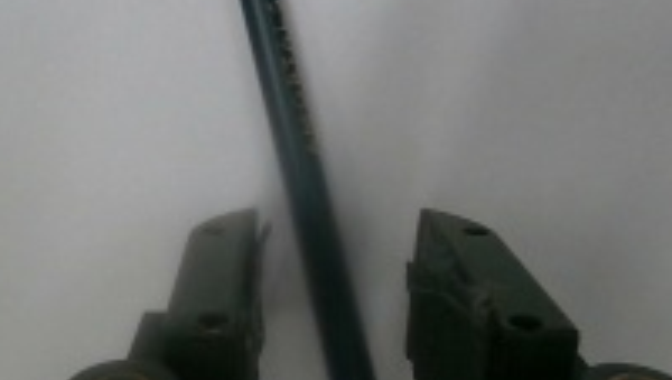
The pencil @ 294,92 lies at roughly 113 millimeters from the camera.
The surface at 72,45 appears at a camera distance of 111 millimeters.
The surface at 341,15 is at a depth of 114 millimeters.
